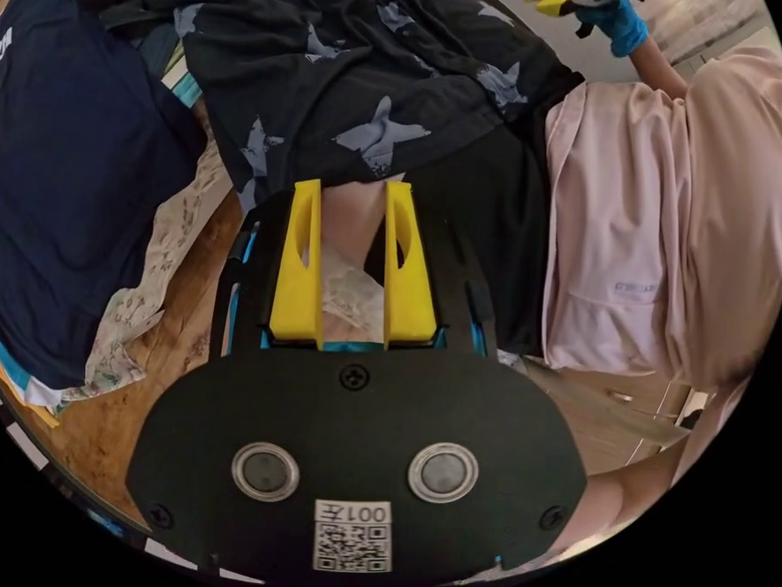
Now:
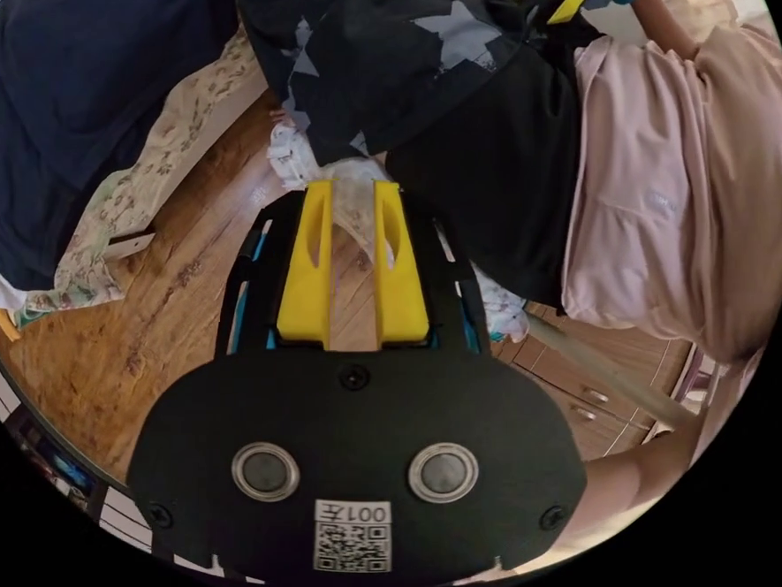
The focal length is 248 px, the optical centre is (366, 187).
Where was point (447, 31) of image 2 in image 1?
moved
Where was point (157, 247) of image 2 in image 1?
[169, 321]
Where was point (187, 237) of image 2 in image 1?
[196, 310]
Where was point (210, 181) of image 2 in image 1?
[211, 255]
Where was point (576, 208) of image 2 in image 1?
[548, 295]
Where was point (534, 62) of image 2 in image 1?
[500, 153]
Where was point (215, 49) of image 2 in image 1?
[189, 170]
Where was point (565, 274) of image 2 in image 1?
[544, 345]
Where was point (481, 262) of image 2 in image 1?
hidden
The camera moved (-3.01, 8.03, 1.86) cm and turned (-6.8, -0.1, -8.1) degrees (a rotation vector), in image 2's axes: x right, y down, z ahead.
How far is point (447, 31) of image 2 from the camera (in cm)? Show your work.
Same point in image 1: it moved, so can't triangulate
Estimated depth ≈ 16.2 cm
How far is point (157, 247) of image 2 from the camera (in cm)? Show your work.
Same point in image 1: (169, 321)
Lens distortion: too large to triangulate
Estimated depth ≈ 61.6 cm
